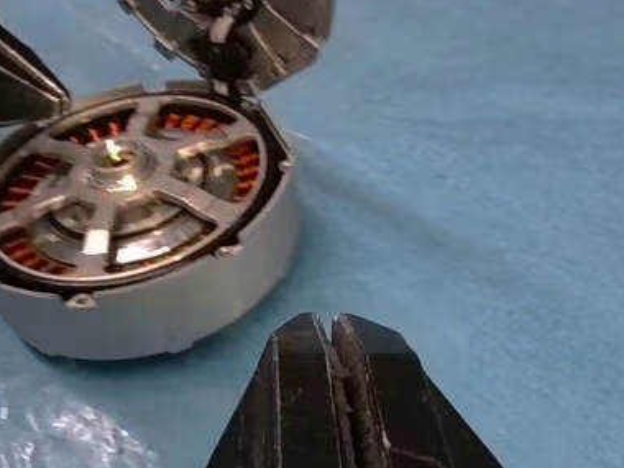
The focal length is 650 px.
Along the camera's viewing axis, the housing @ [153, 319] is 153mm out.
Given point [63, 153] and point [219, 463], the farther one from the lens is point [63, 153].
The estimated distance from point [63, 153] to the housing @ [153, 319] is 62mm.
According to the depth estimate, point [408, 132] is 237mm from the camera.
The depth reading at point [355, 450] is 69mm.
